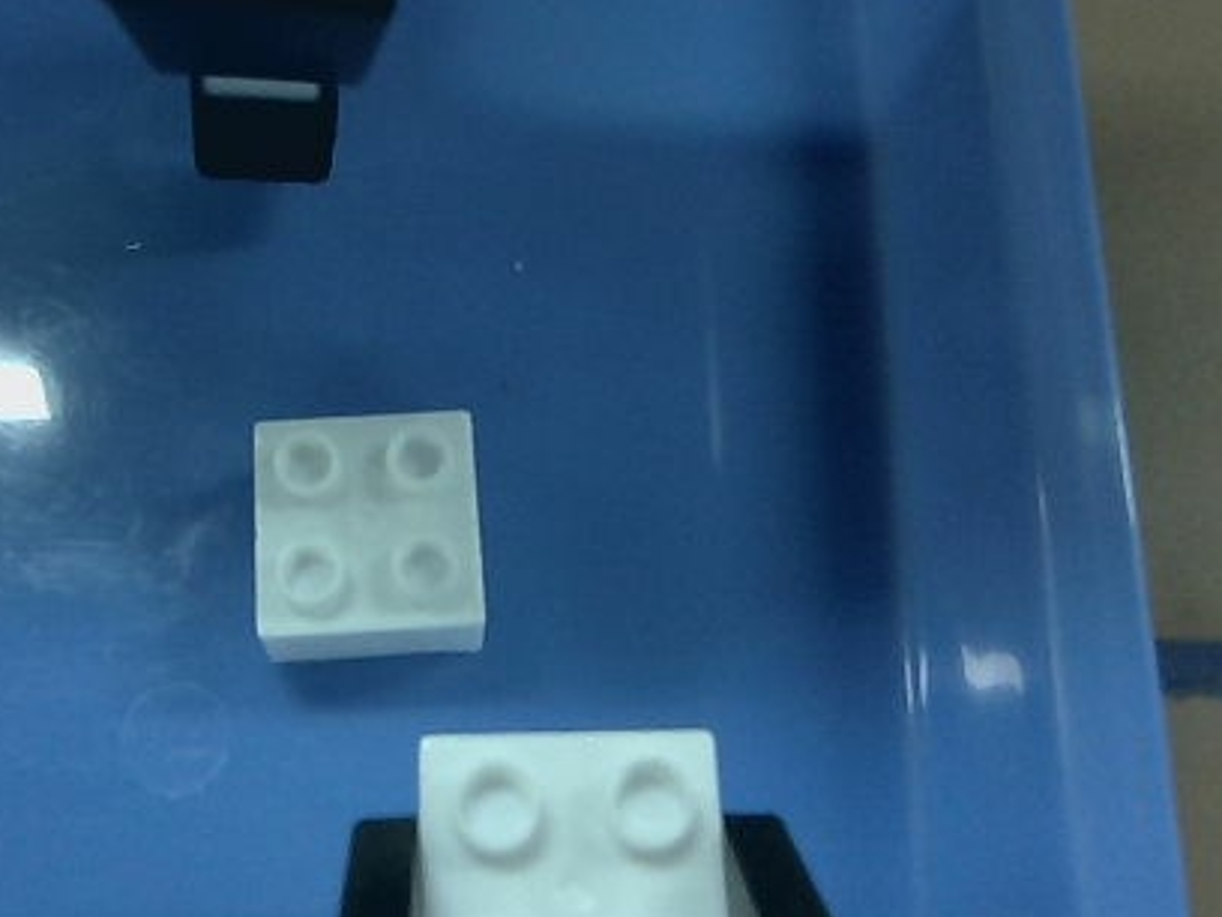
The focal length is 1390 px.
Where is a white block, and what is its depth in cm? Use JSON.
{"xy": [369, 558], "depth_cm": 19.6}
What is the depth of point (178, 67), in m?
0.158
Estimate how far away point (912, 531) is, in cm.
21.5
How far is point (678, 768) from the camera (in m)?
0.148
